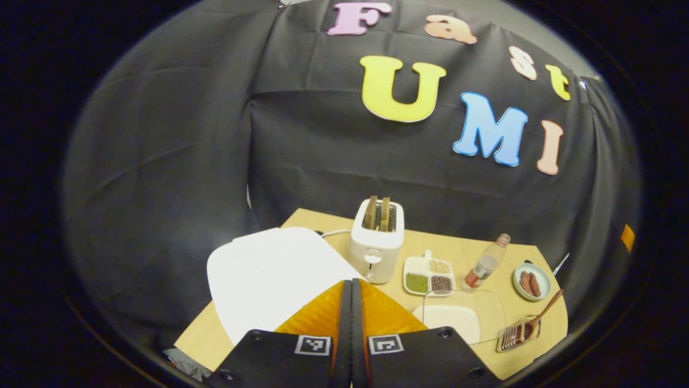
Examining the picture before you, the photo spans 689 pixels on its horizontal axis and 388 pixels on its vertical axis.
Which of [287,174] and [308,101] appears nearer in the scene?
[308,101]

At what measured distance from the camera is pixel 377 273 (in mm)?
512

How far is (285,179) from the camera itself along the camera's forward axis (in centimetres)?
93.3

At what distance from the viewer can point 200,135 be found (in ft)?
2.020

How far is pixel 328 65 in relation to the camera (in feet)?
2.179

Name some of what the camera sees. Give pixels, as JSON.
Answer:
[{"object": "white rice cooker", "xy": [274, 273]}]

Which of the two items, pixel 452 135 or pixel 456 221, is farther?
pixel 456 221

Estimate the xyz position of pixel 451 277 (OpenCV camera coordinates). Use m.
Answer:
(0.352, 0.309, 0.513)

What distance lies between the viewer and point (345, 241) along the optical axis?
2.373 feet

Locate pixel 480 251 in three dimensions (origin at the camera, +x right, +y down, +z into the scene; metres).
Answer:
(0.567, 0.269, 0.627)

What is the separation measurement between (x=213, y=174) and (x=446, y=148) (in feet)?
3.385

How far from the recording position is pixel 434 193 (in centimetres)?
81.1

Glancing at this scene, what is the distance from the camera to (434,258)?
61.8cm

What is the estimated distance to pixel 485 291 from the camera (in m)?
0.420

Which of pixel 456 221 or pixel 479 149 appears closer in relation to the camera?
pixel 479 149

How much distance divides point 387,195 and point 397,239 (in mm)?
415

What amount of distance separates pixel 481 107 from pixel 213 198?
4.220 ft

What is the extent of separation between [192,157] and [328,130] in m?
0.607
